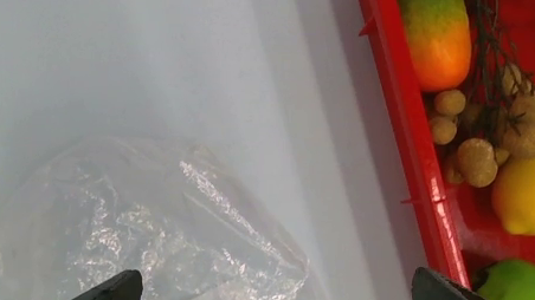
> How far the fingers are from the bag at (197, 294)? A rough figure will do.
~23 centimeters
